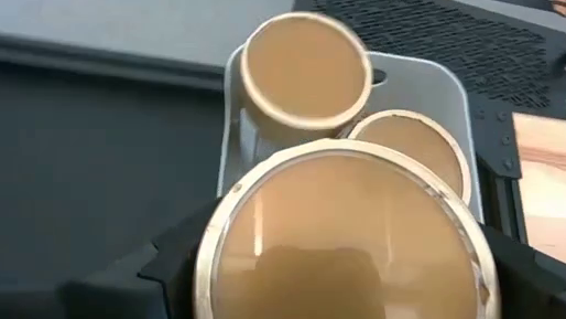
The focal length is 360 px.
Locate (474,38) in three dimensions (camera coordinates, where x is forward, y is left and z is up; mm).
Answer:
(688, -383, 243)

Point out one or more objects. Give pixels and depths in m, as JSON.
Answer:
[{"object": "tan-topped tub", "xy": [344, 251], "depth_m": 0.078}]

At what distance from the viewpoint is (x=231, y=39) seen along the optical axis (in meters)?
1.272

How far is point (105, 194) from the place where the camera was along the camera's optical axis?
24.2 centimetres

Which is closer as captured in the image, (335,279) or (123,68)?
(335,279)

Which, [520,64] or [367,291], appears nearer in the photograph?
[367,291]

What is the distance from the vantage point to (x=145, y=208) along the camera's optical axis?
24.3 centimetres

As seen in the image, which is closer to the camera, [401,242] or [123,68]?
[401,242]

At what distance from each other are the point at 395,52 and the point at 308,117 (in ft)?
1.847

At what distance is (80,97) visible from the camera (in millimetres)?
261

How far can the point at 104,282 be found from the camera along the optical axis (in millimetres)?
61

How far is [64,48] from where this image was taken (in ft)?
0.839

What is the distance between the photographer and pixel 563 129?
30.5 centimetres

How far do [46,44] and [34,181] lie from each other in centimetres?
9.6

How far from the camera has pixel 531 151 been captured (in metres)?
0.290

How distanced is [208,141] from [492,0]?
1.709 m

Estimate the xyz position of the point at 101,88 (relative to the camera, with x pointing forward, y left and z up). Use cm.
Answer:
(26.2, 13.0, 5.1)

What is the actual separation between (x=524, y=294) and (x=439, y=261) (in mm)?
17
